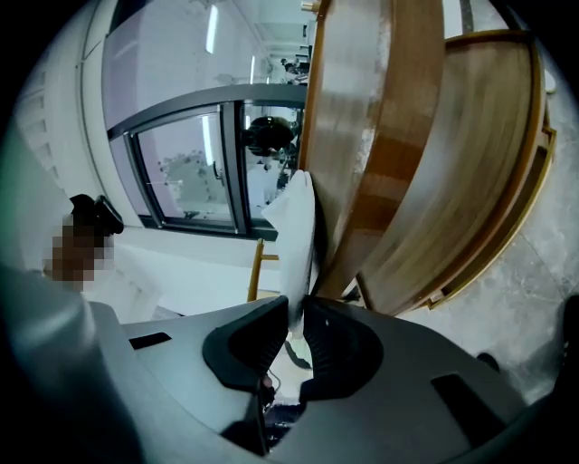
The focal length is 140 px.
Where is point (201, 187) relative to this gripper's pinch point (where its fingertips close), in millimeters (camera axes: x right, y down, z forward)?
(-643, -354, 715)

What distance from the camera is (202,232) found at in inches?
39.97

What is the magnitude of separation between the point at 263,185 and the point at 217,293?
1154 mm

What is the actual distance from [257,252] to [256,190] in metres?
0.62

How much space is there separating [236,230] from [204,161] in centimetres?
54.1

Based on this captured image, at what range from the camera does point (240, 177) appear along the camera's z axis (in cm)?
77.1

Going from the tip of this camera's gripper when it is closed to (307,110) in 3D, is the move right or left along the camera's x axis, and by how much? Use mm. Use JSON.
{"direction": "right", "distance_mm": 32}

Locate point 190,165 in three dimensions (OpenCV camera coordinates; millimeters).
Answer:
(-679, -423, 715)

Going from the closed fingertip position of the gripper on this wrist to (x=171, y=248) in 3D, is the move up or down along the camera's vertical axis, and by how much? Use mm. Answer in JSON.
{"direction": "down", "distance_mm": 95}

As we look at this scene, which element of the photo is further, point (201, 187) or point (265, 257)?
point (201, 187)

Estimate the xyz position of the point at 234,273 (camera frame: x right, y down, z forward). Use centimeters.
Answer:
(-43.5, 31.3, 92.3)

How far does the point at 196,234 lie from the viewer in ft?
3.31

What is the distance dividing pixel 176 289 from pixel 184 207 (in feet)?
3.67

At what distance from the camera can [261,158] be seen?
78.4 cm

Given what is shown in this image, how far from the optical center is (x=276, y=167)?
832 mm

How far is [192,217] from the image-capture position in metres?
1.00

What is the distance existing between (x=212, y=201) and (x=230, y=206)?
0.18 metres

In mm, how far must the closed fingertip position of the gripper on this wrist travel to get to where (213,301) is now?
1800

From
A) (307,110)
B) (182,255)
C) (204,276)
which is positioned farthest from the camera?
(204,276)

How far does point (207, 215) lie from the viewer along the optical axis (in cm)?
98.9

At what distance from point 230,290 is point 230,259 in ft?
1.52

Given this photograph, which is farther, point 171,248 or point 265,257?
point 171,248

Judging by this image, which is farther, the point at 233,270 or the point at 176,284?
the point at 176,284

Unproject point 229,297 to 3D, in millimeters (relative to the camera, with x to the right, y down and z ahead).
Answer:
(-684, 708, 1271)

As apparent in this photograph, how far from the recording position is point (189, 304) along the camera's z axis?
65.11 inches

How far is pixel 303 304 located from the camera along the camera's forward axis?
0.10 metres

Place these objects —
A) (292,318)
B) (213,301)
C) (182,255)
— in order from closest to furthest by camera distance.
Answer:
1. (292,318)
2. (182,255)
3. (213,301)
